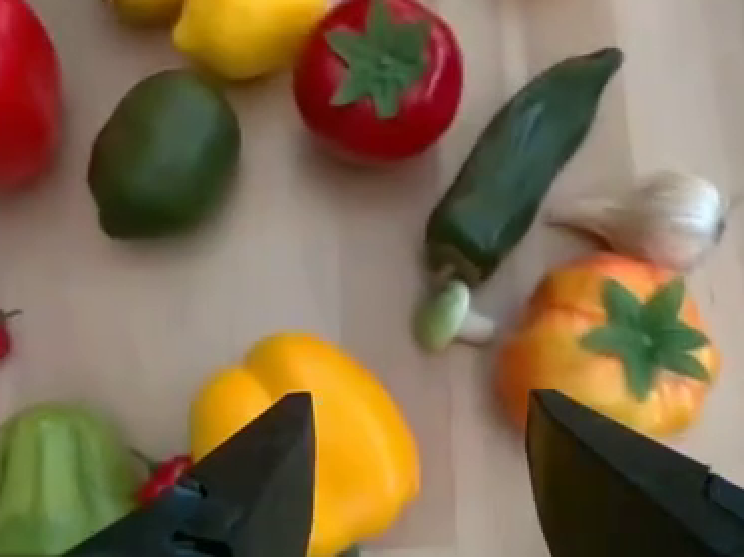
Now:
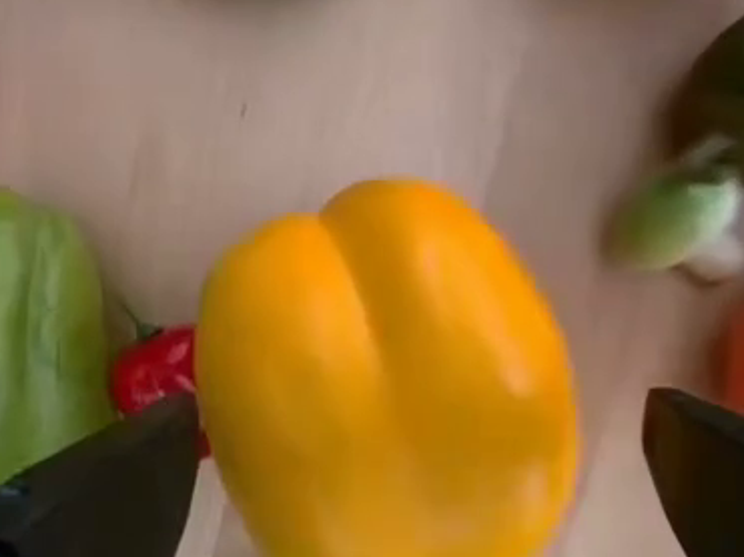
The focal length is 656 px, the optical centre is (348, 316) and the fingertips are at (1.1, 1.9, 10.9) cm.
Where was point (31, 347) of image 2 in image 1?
[91, 488]
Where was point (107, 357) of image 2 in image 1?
[135, 485]
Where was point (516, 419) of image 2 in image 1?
[381, 456]
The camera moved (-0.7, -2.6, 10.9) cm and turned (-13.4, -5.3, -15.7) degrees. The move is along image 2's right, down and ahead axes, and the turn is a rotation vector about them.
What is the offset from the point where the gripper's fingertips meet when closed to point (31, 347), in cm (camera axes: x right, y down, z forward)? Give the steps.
In image 1: (91, 488)
Lens distortion: small
With the camera's turn undone = (91, 488) rotated by (13.4, 5.3, 15.7) degrees = (148, 266)
Shift in x = 148 - 31 = 117 px
Pixels from centre = 148 - 348 = -200 px
Depth = (focal length · move right - pixels from centre · move ahead) / shift = (656 · (-0.7) - (-200) · 10.9) / 117 = (-459.2 - (-2180)) / 117 = 1720.8 / 117 = 14.7 cm
Right of the camera = (x - centre x) · depth / focal length = (31 - 348) · 14.7 / 656 = -7.1 cm
Down from the camera = (y - centre y) · depth / focal length = (347 - 316) · 14.7 / 656 = 0.7 cm
From the fingertips = (right, down, depth) - fingertips = (-7.1, 0.7, 14.7) - (1.1, 1.9, 10.9) = (-8.2, -1.2, 3.8) cm
Would the fingertips close on that exact spot? no
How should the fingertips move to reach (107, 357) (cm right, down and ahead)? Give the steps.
In image 1: (135, 485)
Lens distortion: small
With the camera's turn undone = (135, 485) rotated by (13.4, 5.3, 15.7) degrees = (188, 275)
Shift in y = 275 - 357 = -82 px
Pixels from centre = 275 - 316 = -41 px
Depth = (focal length · move down - pixels from centre · move ahead) / shift = (656 · (-2.6) - (-41) · 10.9) / (-82) = (-1705.6 - (-446.9)) / (-82) = -1258.7 / (-82) = 15.4 cm
Right of the camera = (x - centre x) · depth / focal length = (107 - 348) · 15.4 / 656 = -5.7 cm
Down from the camera = (y - centre y) · depth / focal length = (357 - 316) · 15.4 / 656 = 1.0 cm
From the fingertips = (right, down, depth) - fingertips = (-5.7, 1.0, 15.4) - (1.1, 1.9, 10.9) = (-6.8, -0.9, 4.5) cm
Would the fingertips close on that exact spot? no
